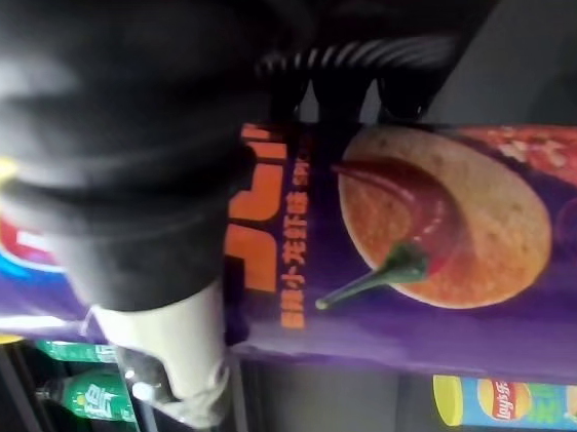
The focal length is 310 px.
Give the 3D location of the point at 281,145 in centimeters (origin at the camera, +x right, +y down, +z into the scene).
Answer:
(-0.2, -2.0, 8.8)

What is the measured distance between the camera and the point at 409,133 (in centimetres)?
9.0

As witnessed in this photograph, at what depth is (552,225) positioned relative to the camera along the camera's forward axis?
3.01 inches

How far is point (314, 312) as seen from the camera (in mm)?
78

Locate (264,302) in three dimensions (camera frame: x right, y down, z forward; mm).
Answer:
(-6, 23, 80)

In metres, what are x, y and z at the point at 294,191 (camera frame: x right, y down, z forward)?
(0.001, -0.006, 0.082)

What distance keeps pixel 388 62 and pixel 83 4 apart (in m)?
0.069

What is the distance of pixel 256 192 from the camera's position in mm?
82

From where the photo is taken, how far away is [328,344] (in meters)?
0.080

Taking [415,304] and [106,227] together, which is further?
[415,304]

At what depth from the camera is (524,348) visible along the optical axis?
0.076 metres

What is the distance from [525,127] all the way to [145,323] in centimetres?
11.3

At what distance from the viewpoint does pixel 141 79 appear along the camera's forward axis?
0.042 m

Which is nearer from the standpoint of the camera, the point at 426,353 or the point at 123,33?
the point at 123,33

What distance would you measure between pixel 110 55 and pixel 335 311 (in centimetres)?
6.8

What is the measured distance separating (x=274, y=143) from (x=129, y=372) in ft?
0.223

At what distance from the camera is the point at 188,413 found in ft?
0.250

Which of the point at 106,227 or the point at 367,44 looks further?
the point at 367,44

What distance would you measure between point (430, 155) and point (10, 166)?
0.107 meters

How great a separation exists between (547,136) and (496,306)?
50mm

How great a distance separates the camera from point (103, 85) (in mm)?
40
